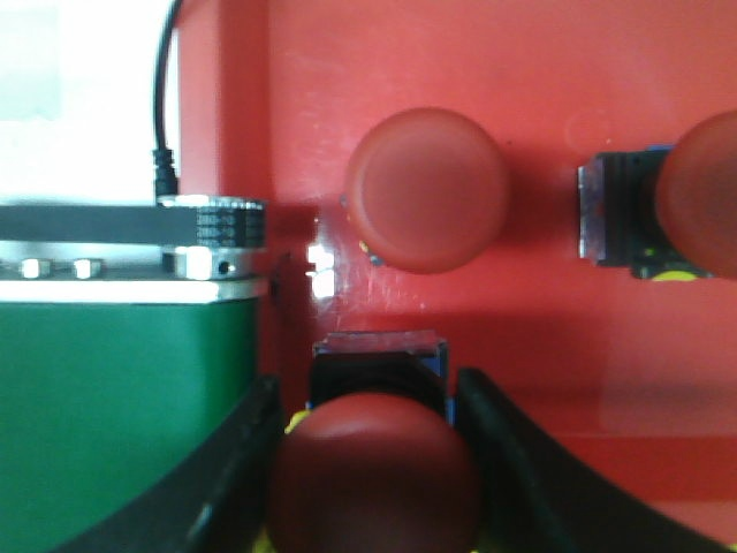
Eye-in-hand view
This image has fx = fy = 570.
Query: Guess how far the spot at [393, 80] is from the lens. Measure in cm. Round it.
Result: 20 cm.
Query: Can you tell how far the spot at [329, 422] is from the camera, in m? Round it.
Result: 0.09 m.
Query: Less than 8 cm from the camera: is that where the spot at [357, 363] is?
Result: No.
